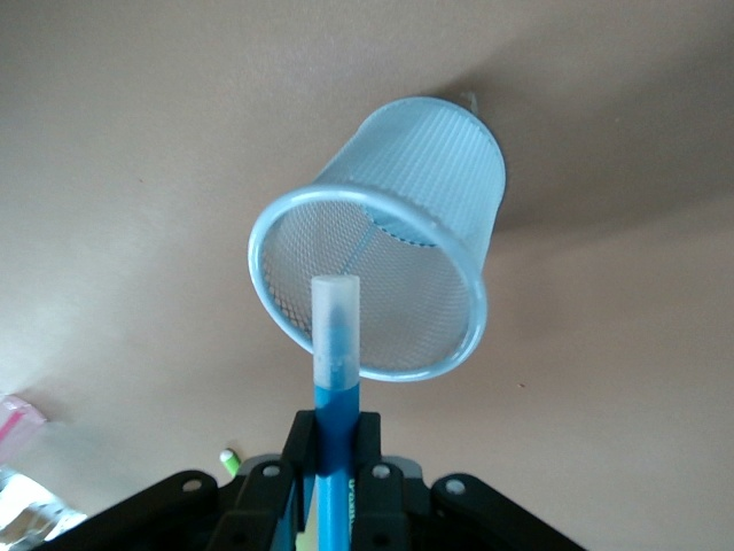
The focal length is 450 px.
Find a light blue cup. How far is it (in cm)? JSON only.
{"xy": [398, 212], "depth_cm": 13.0}
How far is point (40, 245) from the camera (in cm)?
40.9
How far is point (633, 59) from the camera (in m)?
0.17
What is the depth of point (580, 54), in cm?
17.1
